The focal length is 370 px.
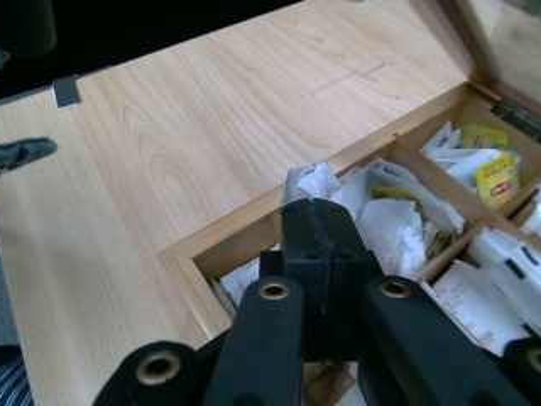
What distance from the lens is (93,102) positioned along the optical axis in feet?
1.169

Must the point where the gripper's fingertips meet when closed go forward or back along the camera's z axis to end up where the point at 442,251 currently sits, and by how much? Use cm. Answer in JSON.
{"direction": "forward", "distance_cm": 7.2}

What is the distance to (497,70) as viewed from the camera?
20.1 cm

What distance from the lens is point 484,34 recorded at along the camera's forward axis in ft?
0.550

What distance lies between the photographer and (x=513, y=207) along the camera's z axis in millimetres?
189

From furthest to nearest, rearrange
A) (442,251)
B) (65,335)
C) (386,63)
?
(386,63), (65,335), (442,251)

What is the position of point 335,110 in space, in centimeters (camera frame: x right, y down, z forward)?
(6.1, -8.6, 34.1)

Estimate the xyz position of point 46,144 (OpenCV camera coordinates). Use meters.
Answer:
(-0.090, -0.023, 0.149)

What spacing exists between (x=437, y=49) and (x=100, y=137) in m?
0.356

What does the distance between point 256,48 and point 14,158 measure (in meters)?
0.313

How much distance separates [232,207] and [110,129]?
145 mm

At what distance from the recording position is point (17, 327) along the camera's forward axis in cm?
23.3

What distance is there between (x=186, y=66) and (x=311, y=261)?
356 mm

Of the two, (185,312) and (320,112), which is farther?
(320,112)

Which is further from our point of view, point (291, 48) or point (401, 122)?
point (291, 48)

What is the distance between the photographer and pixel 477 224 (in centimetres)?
18.4

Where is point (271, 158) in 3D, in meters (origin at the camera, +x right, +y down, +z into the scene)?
(0.001, -0.038, 0.308)

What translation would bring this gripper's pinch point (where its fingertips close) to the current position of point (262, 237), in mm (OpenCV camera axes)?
(-16, 12, 85)

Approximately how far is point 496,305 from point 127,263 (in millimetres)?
221

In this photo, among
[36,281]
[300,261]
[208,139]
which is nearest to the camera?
[300,261]

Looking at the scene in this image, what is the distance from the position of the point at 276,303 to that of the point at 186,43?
1.345 ft

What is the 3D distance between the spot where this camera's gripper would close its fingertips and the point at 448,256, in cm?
9.6

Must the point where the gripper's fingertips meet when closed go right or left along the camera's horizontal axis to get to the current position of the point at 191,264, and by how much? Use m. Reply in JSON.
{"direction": "left", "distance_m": 0.048}

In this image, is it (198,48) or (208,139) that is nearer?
(208,139)

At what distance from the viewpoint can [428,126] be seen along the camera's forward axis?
228 mm

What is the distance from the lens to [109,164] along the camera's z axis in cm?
30.9

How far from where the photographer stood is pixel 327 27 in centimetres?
42.4
